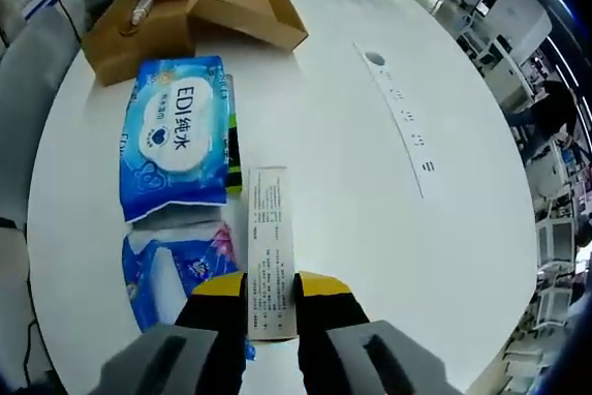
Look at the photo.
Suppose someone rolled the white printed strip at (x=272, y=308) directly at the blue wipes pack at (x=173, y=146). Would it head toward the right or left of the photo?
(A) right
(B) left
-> (B)
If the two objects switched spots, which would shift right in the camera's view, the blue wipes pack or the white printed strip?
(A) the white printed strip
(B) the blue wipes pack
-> (B)
